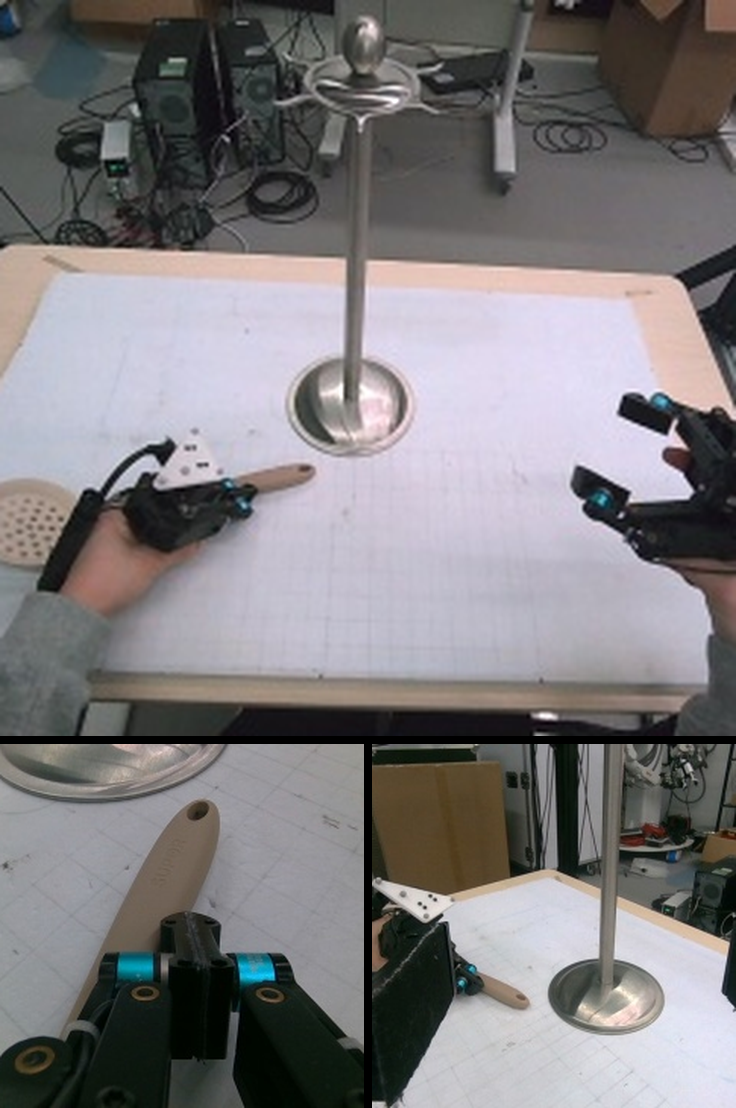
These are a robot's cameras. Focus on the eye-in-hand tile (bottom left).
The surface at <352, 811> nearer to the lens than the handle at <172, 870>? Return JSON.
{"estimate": false}

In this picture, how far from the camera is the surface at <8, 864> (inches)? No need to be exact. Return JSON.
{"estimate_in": 5}

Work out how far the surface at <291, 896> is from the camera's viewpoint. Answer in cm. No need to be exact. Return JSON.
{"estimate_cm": 13}

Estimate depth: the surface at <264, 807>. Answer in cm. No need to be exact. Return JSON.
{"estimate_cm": 16}

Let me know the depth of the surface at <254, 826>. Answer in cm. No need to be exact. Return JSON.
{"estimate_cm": 15}

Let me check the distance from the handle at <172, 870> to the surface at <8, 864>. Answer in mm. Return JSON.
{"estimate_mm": 80}

